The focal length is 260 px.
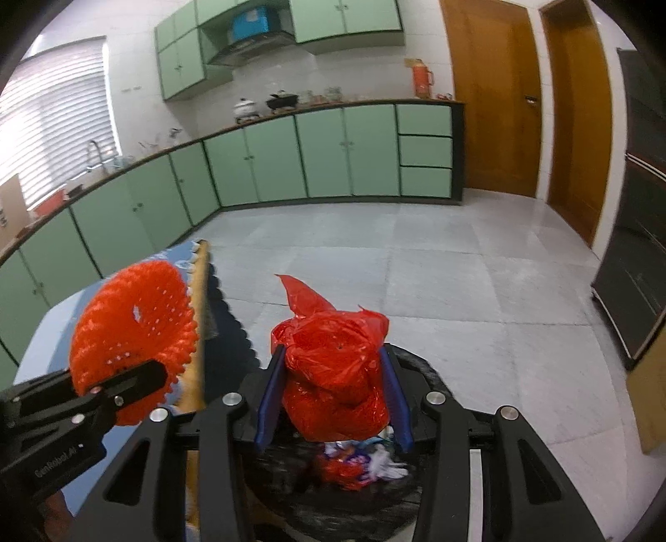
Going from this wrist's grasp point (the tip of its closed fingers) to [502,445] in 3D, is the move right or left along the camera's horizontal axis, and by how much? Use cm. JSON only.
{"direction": "right", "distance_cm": 4.9}

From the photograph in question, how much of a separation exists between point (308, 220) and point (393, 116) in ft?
3.125

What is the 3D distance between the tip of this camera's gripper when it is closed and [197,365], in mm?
187

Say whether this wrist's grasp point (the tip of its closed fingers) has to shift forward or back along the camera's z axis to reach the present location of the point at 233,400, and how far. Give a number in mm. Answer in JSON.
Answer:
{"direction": "back", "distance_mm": 52}

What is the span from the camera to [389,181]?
172.2 cm

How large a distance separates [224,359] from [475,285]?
1002mm

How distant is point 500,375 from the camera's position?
646 mm

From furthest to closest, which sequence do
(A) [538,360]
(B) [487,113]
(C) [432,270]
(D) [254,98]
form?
(D) [254,98]
(B) [487,113]
(C) [432,270]
(A) [538,360]

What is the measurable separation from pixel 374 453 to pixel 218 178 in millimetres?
2386

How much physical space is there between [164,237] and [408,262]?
5.678ft

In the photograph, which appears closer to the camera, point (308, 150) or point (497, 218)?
point (497, 218)

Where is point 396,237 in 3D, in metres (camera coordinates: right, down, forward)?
(0.359, -0.258, 1.402)

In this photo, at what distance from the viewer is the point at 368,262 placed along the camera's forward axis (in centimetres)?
124.0

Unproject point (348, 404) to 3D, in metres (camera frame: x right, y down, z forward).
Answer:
(0.007, 0.055, 0.106)

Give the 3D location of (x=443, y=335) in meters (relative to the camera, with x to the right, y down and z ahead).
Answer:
(0.384, 0.182, 0.818)

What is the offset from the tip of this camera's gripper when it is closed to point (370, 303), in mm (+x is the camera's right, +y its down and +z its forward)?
(147, 44, 876)

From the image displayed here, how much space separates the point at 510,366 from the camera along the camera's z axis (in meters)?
0.660

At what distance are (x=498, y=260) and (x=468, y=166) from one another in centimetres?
128.9

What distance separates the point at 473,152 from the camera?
71.11 inches

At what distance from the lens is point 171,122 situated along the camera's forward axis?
1895 mm

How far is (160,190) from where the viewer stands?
1524mm

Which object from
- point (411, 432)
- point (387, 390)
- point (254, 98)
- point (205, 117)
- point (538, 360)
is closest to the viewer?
point (411, 432)

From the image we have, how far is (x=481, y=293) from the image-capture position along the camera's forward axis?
0.950 m

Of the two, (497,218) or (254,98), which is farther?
(254,98)

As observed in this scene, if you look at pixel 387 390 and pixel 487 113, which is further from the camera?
pixel 487 113

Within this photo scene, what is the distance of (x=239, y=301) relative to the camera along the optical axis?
112.5cm

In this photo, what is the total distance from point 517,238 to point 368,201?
112.5cm
